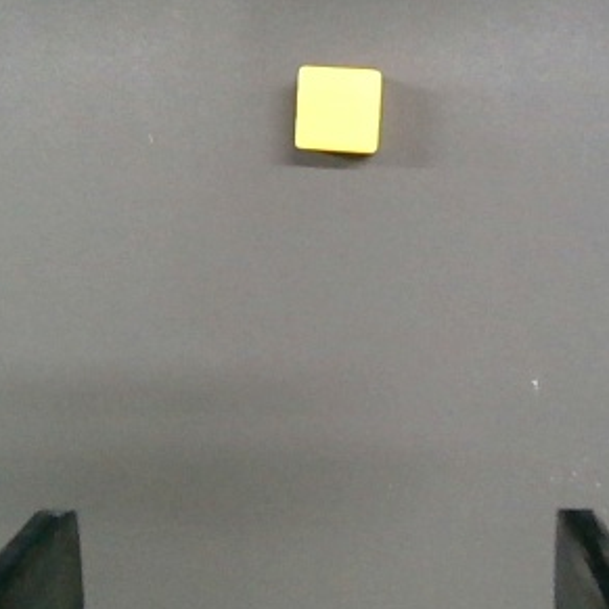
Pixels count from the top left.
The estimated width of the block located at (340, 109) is 4.9 cm.
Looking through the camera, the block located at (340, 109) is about 49.2 cm away.
